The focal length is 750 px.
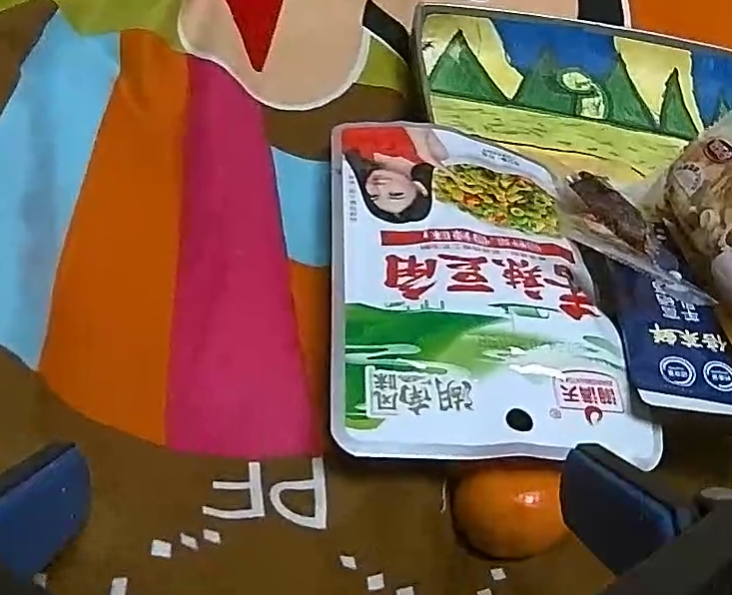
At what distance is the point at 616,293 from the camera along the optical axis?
23.7cm

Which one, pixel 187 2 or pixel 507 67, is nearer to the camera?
pixel 187 2

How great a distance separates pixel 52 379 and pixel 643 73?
36.1cm

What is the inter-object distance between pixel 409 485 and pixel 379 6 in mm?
279

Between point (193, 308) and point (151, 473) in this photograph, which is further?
point (193, 308)

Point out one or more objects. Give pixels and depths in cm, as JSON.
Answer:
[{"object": "small orange", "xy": [505, 512], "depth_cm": 18.8}, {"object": "white-green pouch", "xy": [470, 297], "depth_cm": 21.6}, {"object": "dark blue pack", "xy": [685, 367], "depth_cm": 21.0}]

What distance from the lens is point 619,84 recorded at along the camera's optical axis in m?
0.391

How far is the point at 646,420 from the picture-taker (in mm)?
201

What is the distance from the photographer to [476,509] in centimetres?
19.0

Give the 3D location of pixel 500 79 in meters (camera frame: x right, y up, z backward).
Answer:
(0.073, 0.116, -0.381)

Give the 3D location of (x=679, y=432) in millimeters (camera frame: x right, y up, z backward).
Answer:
(101, -44, -220)

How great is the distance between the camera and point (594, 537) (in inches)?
4.65

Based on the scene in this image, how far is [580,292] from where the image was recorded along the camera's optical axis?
230 millimetres

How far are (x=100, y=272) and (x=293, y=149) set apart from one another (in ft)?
0.324

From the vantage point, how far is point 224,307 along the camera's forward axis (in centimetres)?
22.5

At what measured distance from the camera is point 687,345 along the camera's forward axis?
0.218m

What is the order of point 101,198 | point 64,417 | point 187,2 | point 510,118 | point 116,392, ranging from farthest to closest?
point 510,118
point 187,2
point 101,198
point 116,392
point 64,417

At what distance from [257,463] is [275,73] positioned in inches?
7.72
